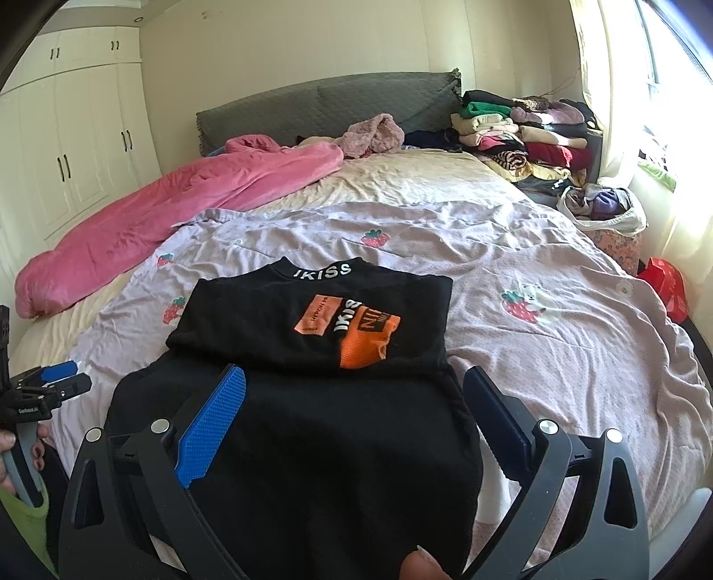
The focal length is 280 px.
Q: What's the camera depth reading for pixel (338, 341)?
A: Around 30.1 cm.
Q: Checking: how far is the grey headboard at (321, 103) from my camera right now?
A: Around 169.5 cm.
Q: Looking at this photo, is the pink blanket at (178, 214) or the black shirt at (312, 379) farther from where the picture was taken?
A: The pink blanket.
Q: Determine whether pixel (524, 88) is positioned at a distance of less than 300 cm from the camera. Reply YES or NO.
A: YES.
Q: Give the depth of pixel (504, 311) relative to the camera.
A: Around 33.0 cm.
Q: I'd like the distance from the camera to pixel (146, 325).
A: Around 39.1 cm.
